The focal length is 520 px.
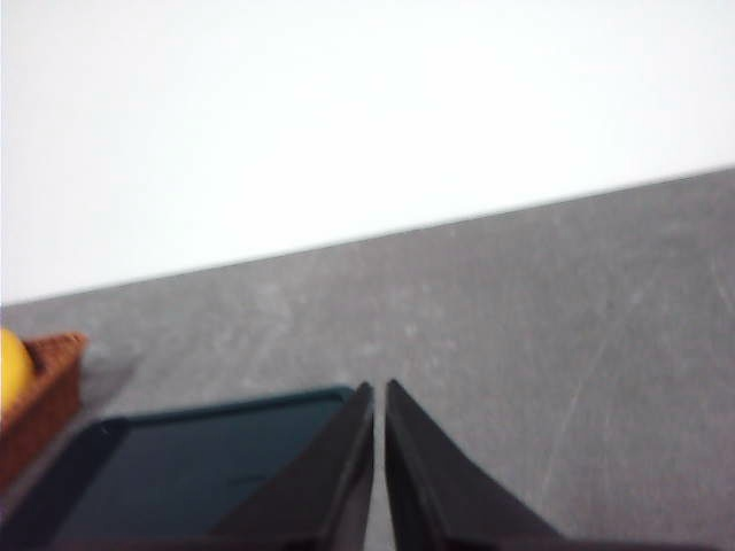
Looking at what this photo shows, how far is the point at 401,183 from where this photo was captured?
72.3 cm

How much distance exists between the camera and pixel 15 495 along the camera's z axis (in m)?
0.425

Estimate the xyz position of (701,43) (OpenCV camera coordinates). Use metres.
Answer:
(0.389, -0.278, 0.621)

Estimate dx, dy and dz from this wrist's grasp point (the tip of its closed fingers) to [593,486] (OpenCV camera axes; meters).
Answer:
(0.128, 0.097, 0.187)

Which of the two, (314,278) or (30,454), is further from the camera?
(314,278)

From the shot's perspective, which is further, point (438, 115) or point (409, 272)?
point (438, 115)

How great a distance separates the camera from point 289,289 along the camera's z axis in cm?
66.3

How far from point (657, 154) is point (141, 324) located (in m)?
0.706

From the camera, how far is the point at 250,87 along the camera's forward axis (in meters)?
0.682

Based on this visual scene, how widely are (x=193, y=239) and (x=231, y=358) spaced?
310 mm

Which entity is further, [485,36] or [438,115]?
[438,115]

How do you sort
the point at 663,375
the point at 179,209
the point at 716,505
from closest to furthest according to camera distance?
the point at 716,505
the point at 663,375
the point at 179,209

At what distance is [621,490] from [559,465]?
0.124ft

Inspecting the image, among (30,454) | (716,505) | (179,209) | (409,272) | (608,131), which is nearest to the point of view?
(716,505)

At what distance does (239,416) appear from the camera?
44.7cm

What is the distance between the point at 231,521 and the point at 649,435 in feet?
1.095

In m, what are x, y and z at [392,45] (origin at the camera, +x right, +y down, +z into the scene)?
(0.019, -0.285, 0.646)

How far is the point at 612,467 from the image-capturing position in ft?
1.042

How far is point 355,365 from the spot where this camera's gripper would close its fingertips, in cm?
36.0

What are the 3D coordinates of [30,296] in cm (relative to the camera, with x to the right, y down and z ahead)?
(-56.8, 3.7, 85.3)

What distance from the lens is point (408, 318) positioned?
0.532 m

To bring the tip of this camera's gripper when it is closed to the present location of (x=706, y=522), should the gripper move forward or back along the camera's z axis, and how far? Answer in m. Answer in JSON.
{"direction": "forward", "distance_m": 0.150}

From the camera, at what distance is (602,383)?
385mm

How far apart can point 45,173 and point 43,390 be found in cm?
43.2

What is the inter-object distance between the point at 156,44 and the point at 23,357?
1.354ft

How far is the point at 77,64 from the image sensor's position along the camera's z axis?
68.3cm

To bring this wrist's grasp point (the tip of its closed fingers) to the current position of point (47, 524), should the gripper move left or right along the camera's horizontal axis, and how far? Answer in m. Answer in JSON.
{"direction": "left", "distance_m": 0.245}
